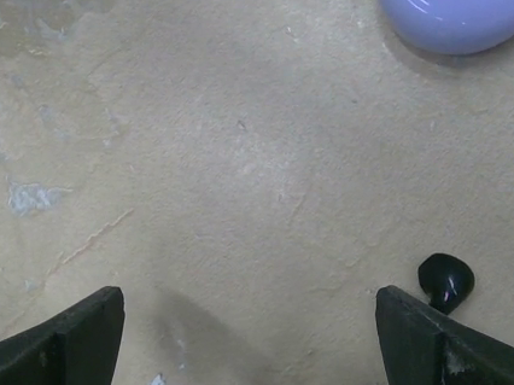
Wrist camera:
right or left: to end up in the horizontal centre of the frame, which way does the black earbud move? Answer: Left
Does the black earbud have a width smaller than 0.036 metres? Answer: Yep
